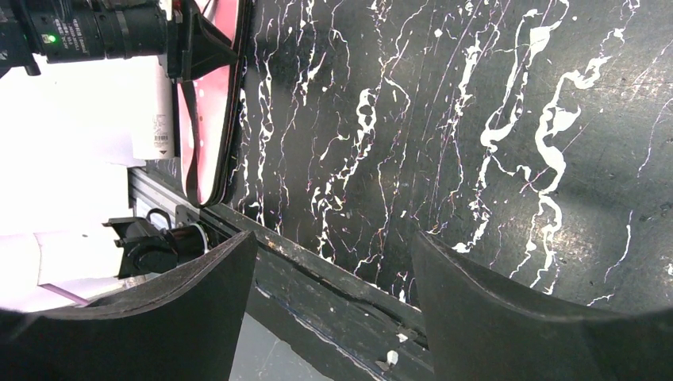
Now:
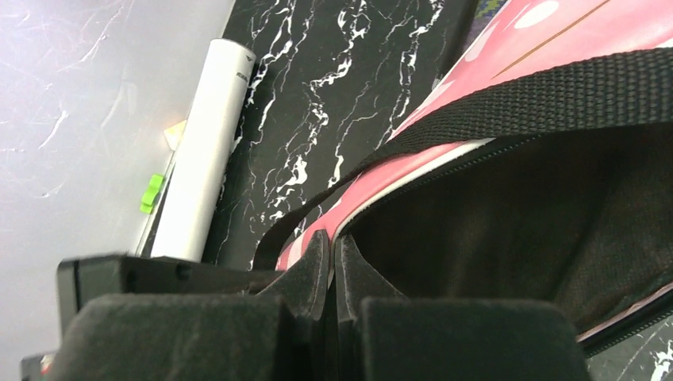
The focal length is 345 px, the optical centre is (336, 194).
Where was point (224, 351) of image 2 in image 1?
on the gripper
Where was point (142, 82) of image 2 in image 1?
out of view
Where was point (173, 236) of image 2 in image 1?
[139, 89]
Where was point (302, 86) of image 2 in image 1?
out of view
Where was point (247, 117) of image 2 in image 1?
out of view
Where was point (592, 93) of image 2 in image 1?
out of view
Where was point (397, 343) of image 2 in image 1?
on the gripper
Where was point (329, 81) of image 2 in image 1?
out of view
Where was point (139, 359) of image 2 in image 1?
on the gripper
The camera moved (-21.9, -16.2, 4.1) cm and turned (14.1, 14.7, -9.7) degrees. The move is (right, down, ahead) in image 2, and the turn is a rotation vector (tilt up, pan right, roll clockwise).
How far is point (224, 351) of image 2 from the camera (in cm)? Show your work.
Same point in image 1: it moves with the camera, so can't triangulate
Depth by eye ≈ 3.0 cm
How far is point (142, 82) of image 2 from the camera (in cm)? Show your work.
Same point in image 1: out of view, so can't triangulate
Depth by eye ≈ 54.1 cm
